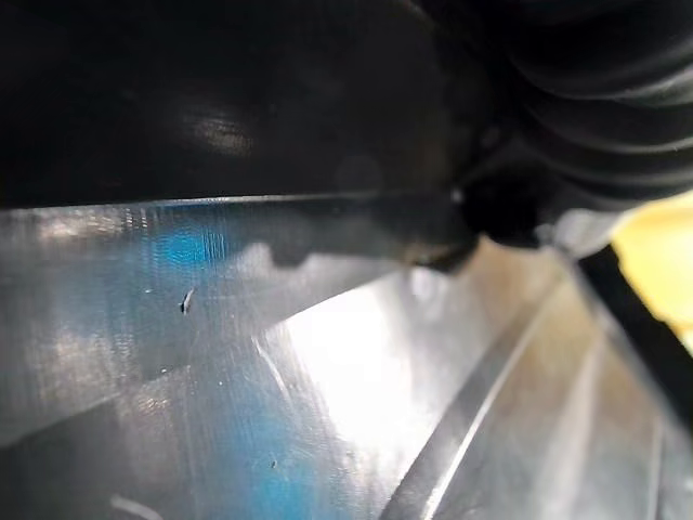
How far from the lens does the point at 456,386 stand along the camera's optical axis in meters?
0.105

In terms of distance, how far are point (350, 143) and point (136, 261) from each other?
5.3 centimetres

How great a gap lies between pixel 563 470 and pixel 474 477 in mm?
47

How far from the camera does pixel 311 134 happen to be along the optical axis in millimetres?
72

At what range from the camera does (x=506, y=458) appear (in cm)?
10.3

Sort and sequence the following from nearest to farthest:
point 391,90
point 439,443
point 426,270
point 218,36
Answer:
point 218,36 < point 391,90 < point 439,443 < point 426,270

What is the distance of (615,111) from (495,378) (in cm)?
9.4

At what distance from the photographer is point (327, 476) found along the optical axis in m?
0.071

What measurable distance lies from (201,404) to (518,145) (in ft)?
0.314

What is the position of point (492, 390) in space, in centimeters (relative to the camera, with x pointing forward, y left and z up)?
(11.4, -4.7, -4.1)

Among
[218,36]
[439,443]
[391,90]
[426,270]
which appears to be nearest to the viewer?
[218,36]

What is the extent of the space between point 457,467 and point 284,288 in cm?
6.8

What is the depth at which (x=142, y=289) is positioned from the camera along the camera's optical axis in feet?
0.201

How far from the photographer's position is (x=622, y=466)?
0.444ft

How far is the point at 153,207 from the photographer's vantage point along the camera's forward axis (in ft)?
0.220

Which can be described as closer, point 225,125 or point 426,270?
point 225,125

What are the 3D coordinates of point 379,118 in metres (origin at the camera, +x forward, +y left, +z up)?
(0.076, -0.005, 0.035)

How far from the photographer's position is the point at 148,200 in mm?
67

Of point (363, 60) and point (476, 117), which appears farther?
point (476, 117)

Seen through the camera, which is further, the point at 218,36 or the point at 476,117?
the point at 476,117

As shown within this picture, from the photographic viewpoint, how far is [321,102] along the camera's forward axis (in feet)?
0.216

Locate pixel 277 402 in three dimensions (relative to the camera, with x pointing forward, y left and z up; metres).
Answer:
(0.070, 0.017, -0.028)

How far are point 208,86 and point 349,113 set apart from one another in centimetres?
2.9
